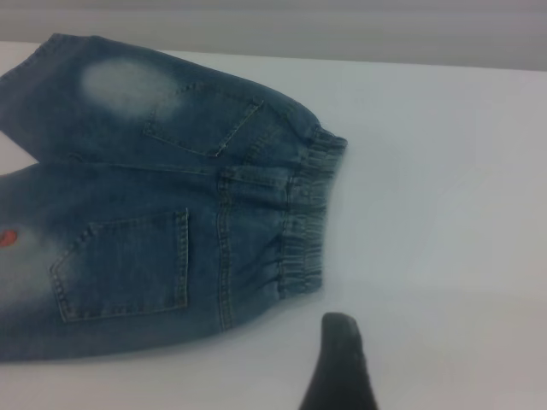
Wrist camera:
> Estimate the camera's range to pixel 260,39.
That's 0.740 m.
> Of pixel 381,21 and pixel 294,381, is the latter farther from the camera? (Y/N)
N
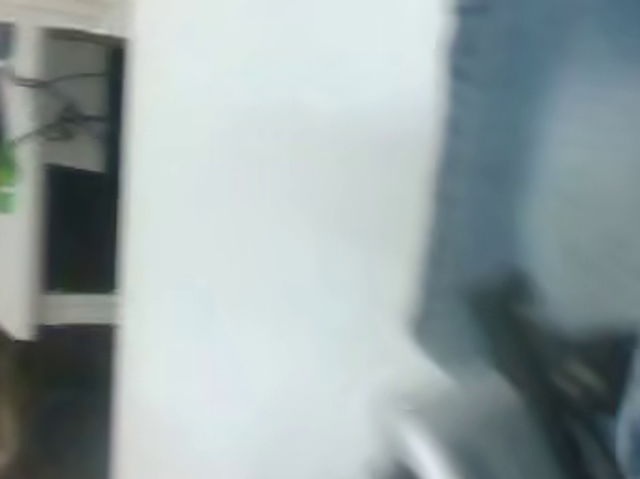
> Estimate the camera's range to pixel 359,132.
That's 0.580 m.
> Of pixel 372,370 and pixel 8,124, is the latter farther from the camera? (Y/N)
Y
